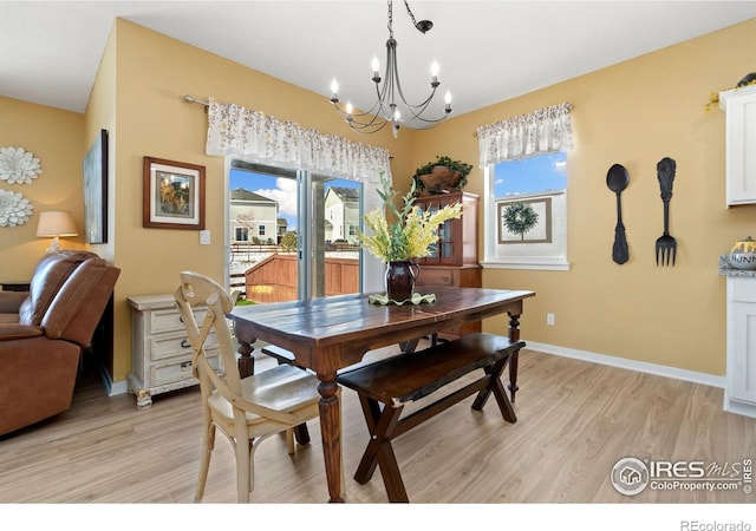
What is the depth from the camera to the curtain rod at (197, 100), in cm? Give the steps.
Edges: (183, 97), (209, 104)
Physical span across the view ≈ 21.8 cm
Span in pixels = √((209 - 183)² + (104 - 97)²) = 27 px
Focal length ≈ 340 px
Distance = focal length · physical span / span in pixels = 340 · 21.8 / 27 = 274.5 cm
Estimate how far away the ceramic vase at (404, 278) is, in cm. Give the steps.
Edges: (400, 260), (400, 302)
Physical span across the view ≈ 23.3 cm
Span in pixels = 302 - 260 = 42 px
Distance = focal length · physical span / span in pixels = 340 · 23.3 / 42 = 188.6 cm
